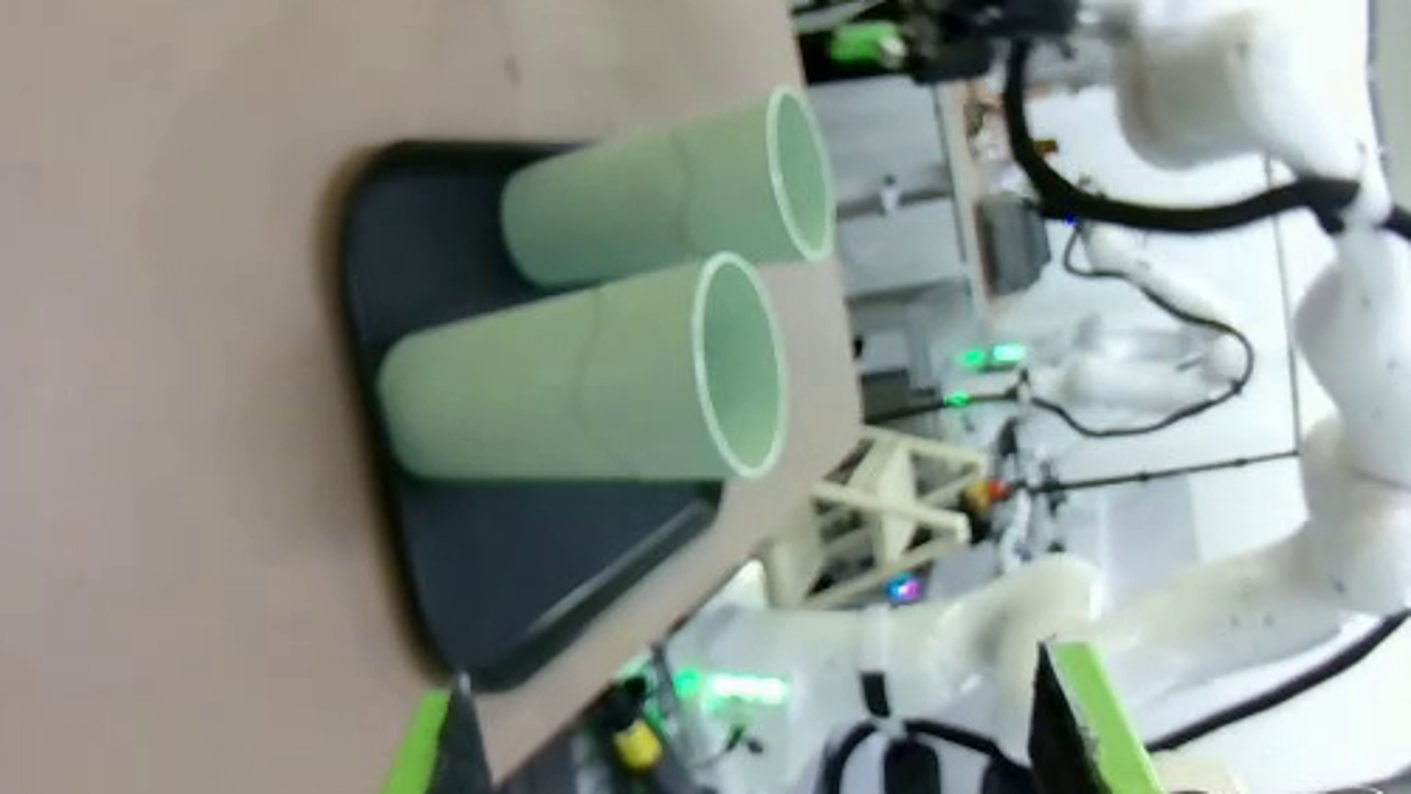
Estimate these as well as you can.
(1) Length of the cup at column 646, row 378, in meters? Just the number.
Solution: 0.171
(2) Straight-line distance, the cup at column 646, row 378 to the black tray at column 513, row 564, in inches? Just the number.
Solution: 7.4
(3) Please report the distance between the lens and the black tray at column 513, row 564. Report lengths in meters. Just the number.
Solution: 0.505
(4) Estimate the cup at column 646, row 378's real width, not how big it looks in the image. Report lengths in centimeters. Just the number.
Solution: 7.3
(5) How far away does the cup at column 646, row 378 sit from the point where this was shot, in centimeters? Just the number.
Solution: 36.5
